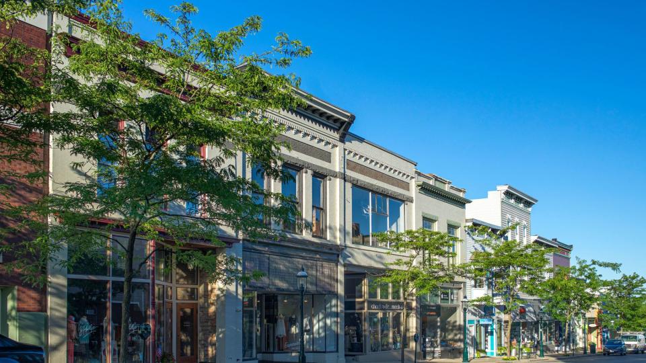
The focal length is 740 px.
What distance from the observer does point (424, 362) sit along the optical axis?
41156mm

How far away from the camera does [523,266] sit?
49125 millimetres

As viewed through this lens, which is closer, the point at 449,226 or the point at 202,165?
the point at 202,165

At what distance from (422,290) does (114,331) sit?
17.5m

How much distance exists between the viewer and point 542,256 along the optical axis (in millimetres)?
48000

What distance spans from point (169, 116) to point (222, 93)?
7.62 feet

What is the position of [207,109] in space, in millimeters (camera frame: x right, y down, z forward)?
(-2855, -1790, 18188)

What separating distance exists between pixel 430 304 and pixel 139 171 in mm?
30310

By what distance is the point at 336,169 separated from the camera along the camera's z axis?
36.3 metres

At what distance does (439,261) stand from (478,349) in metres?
10.5

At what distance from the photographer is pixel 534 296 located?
64000mm

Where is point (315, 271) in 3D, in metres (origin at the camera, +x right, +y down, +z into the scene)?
(-0.33, 4.17, 34.09)

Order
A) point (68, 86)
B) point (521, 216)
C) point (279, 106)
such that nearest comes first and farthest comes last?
point (68, 86) → point (279, 106) → point (521, 216)

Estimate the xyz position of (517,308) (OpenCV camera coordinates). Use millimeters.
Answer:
(15187, 9941, 57312)

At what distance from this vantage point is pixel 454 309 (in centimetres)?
4759

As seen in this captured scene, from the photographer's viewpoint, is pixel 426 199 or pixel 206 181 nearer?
pixel 206 181

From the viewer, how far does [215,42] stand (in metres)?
18.2

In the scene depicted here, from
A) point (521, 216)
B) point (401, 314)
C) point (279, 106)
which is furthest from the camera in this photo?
point (521, 216)

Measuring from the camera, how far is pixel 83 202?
1658 centimetres

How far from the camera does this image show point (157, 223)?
18.2 meters

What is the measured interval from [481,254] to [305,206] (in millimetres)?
16997

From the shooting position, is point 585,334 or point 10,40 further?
point 585,334

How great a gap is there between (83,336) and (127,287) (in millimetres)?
6150
